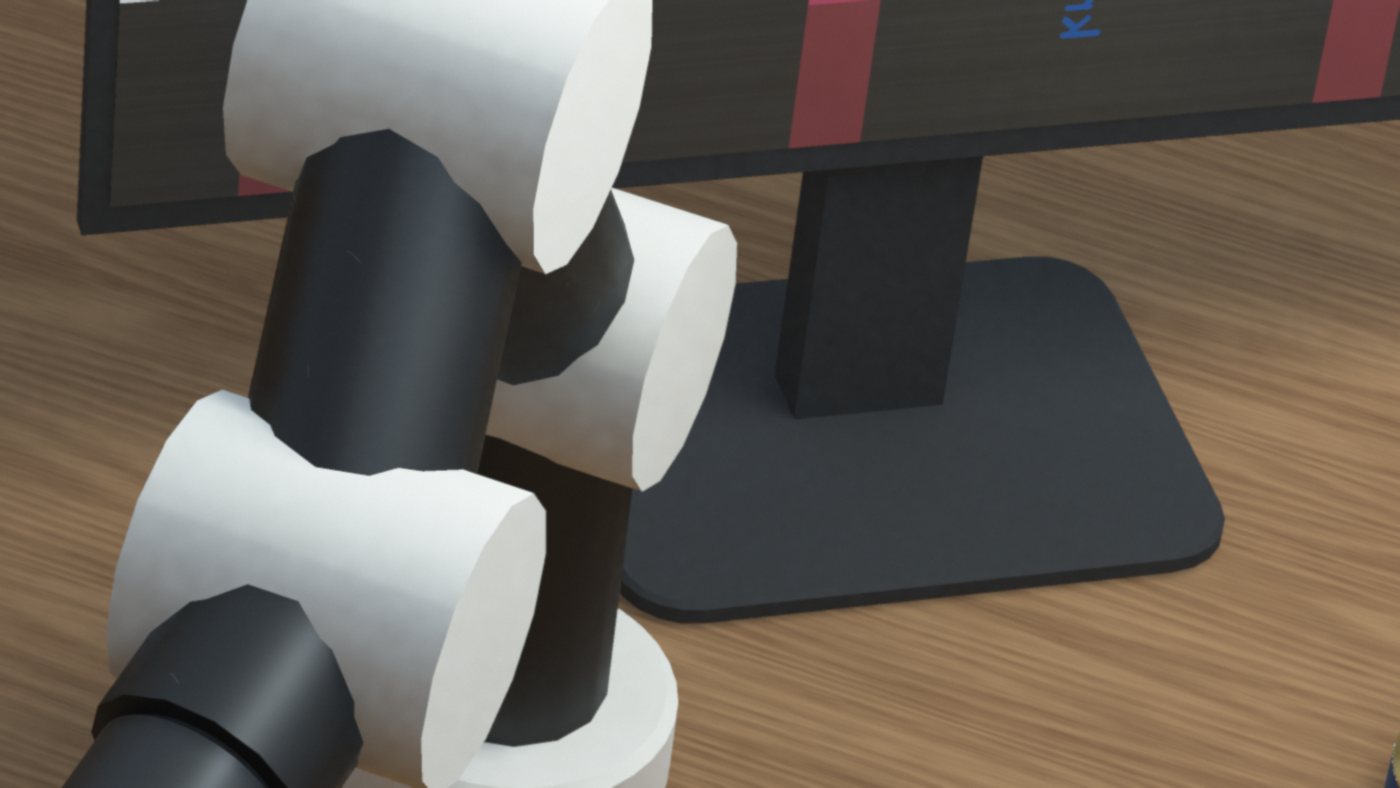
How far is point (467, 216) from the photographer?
5.336ft

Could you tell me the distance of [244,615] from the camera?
5.202 feet

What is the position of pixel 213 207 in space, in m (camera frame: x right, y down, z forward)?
(-0.159, -0.061, 1.959)

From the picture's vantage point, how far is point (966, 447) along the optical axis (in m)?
2.100

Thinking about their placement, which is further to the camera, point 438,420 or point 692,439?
point 692,439

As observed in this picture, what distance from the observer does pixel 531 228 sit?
1.628m

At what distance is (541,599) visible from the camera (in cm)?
188.2

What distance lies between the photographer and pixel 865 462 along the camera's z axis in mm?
2088

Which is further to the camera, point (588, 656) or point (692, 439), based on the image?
point (692, 439)

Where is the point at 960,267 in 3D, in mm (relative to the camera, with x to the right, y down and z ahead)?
(90, -44, 2078)

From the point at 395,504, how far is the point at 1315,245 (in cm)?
70.9

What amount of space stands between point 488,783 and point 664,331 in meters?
0.184

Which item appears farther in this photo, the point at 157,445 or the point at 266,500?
the point at 157,445

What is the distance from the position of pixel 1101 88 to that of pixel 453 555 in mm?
508

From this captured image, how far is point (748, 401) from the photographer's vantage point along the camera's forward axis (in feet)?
6.915

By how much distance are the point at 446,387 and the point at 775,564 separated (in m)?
0.437

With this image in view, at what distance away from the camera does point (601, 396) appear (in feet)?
5.925
